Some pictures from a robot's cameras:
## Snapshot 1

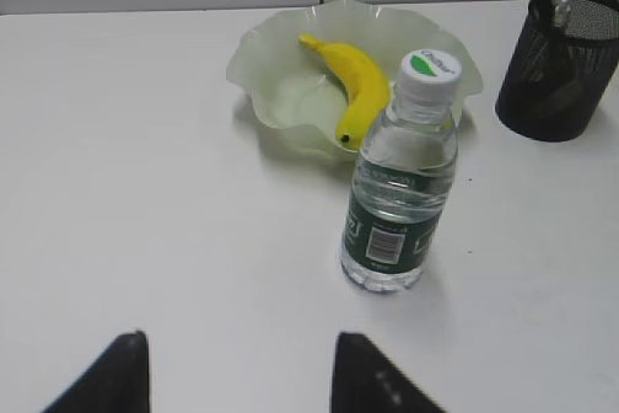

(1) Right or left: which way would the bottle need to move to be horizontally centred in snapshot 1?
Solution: left
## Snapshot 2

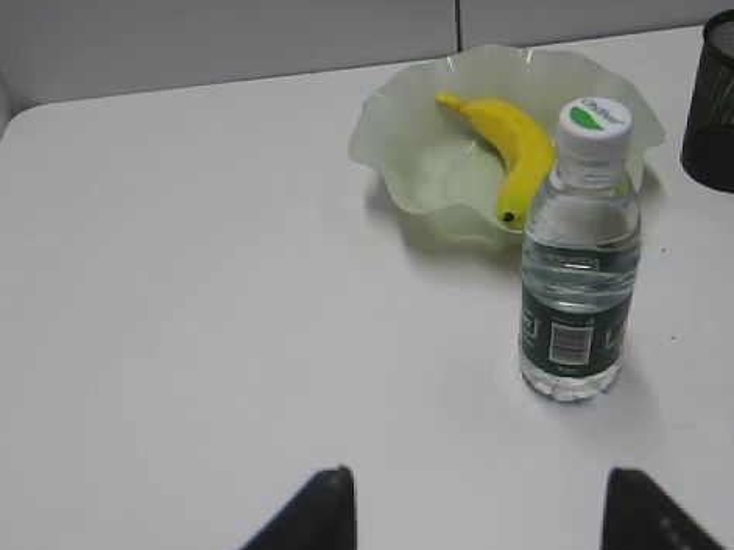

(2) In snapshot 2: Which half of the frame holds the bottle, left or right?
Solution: right
